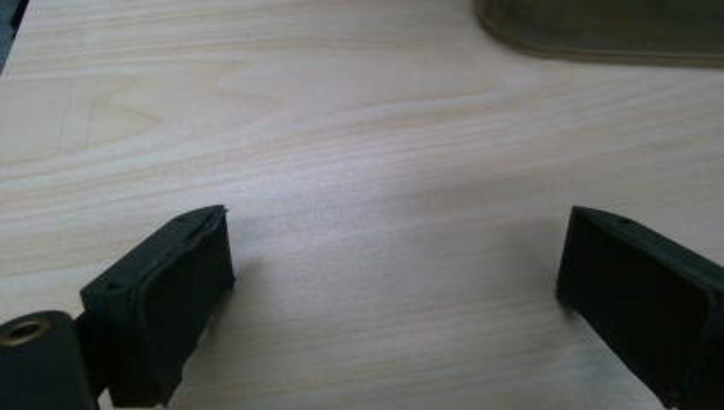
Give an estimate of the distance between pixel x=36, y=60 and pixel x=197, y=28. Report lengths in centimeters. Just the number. 6
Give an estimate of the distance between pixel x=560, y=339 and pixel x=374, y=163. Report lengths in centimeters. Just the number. 7
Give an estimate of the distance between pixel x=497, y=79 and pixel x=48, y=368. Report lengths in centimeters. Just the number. 14
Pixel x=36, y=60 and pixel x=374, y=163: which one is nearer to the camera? pixel x=374, y=163
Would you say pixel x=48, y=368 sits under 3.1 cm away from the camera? no
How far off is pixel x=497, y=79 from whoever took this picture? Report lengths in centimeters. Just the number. 14
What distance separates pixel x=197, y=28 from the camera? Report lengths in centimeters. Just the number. 15
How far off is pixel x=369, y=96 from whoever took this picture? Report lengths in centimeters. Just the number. 13
